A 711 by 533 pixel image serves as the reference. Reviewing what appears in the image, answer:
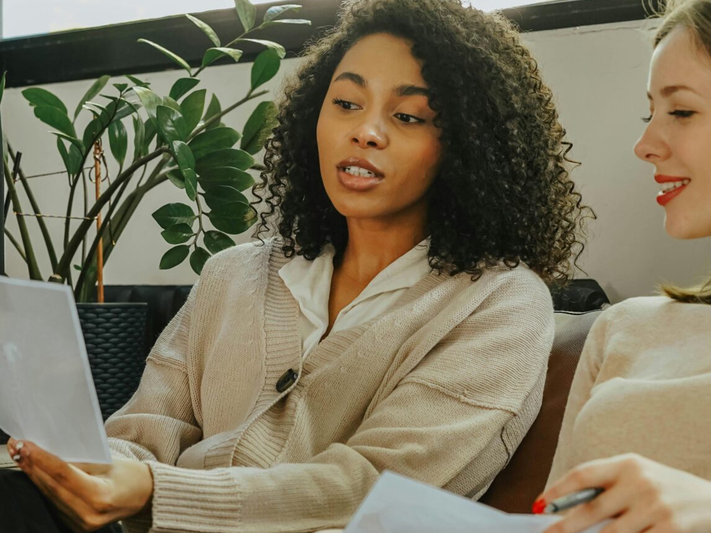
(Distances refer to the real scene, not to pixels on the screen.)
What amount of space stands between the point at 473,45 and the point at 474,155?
0.14m

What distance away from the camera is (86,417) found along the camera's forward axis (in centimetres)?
103

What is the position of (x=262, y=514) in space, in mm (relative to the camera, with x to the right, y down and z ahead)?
(-87, 230, 1258)

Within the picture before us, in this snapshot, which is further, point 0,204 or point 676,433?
point 0,204

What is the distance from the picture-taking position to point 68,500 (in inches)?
46.6

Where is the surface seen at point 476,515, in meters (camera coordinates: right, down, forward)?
(0.08, 0.16, 0.90)

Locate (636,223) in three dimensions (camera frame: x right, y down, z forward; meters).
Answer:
(0.36, -0.06, 1.78)

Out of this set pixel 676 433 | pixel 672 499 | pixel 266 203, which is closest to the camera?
pixel 672 499

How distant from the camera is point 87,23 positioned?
2596mm

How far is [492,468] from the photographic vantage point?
54.8 inches

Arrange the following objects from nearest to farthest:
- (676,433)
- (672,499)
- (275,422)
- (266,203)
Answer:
(672,499)
(676,433)
(275,422)
(266,203)

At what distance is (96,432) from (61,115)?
103cm

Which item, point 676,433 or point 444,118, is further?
point 444,118

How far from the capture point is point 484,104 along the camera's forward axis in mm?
1534

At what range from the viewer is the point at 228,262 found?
161 centimetres

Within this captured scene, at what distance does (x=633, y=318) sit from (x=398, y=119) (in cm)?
36

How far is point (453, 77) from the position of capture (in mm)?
1534

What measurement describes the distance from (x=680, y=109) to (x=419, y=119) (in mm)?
323

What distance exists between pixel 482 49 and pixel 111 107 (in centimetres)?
64

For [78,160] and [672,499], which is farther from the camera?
[78,160]

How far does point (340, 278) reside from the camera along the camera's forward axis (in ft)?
5.21

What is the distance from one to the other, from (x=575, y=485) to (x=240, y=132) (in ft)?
4.40

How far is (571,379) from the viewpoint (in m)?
1.44
